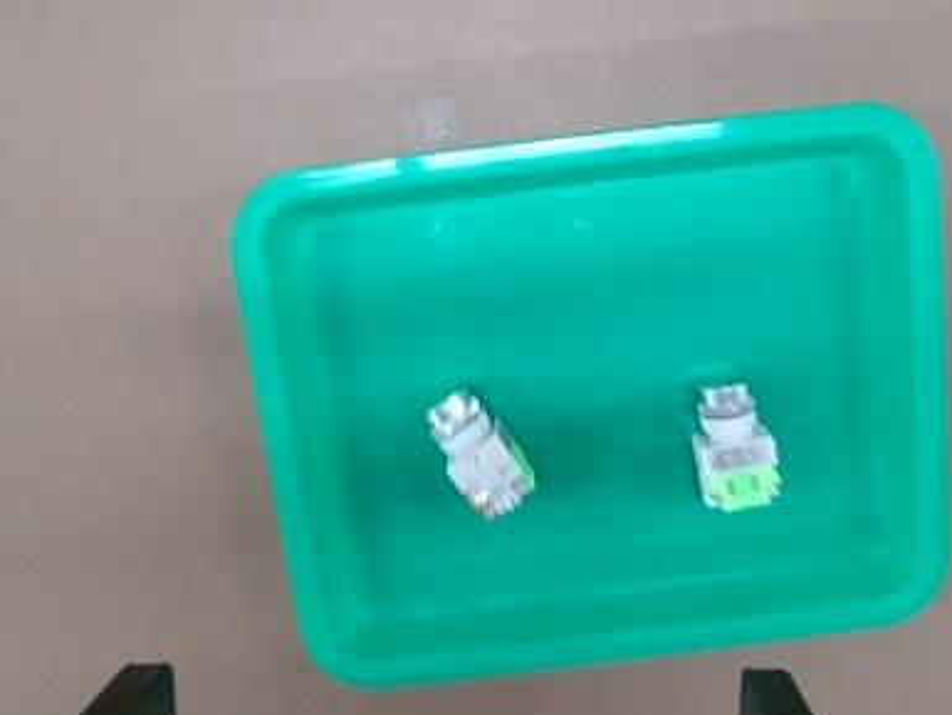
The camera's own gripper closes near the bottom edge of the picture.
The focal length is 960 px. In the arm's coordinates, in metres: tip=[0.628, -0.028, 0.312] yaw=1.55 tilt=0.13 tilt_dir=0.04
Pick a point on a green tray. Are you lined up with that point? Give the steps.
Green tray: pixel (589, 256)
Where the gripper would land: (495, 312)
Offset right in the picture ≈ 0.047 m
Offset up in the picture ≈ 0.027 m
Picture right, in the arm's axes = (cos(yaw), sin(yaw)) = (cos(1.55), sin(1.55)) = (0.021, 1.000)
Picture up, in the arm's axes = (-sin(yaw), cos(yaw)) = (-1.000, 0.021)
Move = offset right * picture right + offset up * picture up = 0.047 * (0.021, 1.000) + 0.027 * (-1.000, 0.021) = (-0.026, 0.048) m
Target = tip + move = (0.628, -0.028) + (-0.026, 0.048) = (0.602, 0.020) m
Distance to move = sqrt((-0.026)^2 + 0.048^2) = 0.055 m
Lined up (within 0.02 m)? 0.055 >= 0.02, so no
